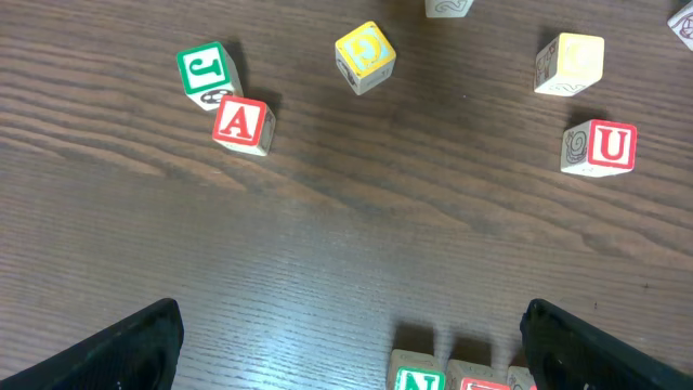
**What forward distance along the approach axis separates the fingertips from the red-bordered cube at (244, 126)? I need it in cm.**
14.8

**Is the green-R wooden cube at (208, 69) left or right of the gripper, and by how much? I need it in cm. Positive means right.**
-9.1

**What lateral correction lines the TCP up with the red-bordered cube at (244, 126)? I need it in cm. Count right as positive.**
-6.6

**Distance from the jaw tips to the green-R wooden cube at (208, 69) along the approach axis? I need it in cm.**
16.7

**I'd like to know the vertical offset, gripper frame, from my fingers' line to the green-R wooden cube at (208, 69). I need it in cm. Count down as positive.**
-4.6

